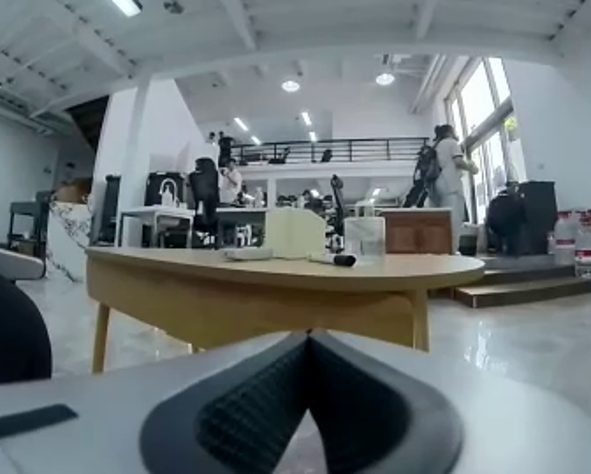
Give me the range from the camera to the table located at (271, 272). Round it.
It's roughly 0.3 meters from the lens.
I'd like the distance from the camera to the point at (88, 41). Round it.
Close to 2.3 meters.
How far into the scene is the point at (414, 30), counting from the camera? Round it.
Its depth is about 2.3 meters.
